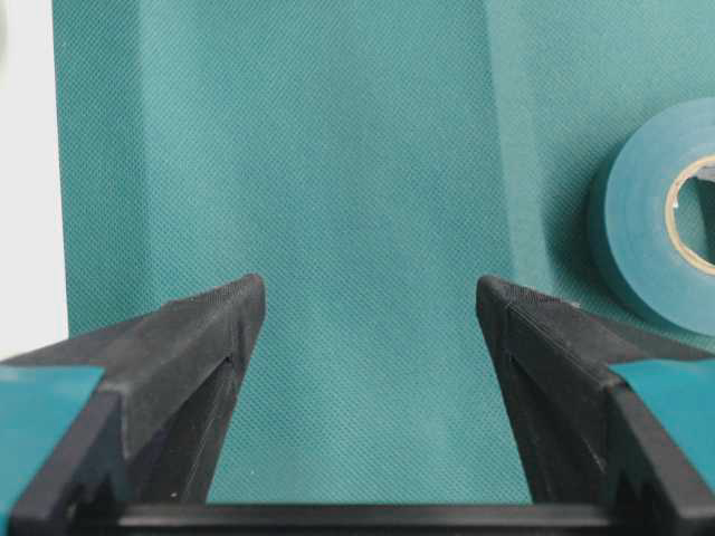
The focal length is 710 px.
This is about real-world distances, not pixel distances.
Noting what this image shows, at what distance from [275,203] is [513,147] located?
0.08m

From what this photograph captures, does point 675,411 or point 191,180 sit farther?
point 191,180

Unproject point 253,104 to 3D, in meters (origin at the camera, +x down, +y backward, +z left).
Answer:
(-0.052, -0.232, 0.030)

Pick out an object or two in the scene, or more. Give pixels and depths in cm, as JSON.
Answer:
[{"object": "teal roll", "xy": [642, 223], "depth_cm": 20.9}]

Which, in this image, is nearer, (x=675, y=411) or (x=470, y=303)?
(x=675, y=411)

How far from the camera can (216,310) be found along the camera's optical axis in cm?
13.1

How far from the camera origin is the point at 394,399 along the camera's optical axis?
22.3 cm

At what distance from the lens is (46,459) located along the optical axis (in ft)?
0.29

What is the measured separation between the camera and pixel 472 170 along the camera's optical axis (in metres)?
0.23

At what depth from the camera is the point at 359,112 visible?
232 millimetres

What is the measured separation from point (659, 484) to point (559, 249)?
5.93 inches

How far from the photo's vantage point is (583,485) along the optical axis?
0.398 feet

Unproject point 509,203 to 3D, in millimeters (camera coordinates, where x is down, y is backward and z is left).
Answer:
(-19, -229, -53)

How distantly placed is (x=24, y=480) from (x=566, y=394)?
0.258 ft

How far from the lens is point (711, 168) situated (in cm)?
21.6

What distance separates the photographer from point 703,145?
211 millimetres

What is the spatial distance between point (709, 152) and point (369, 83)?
0.11 meters
